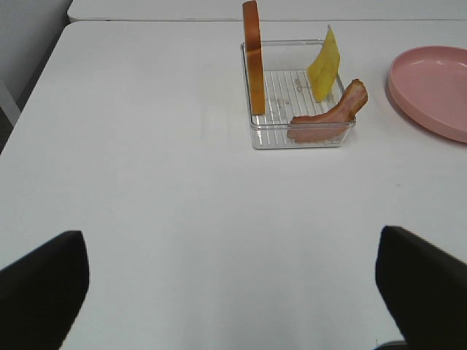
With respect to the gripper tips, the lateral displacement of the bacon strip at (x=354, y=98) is 15.7 cm to the right.
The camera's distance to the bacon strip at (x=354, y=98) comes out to 45.1 cm.
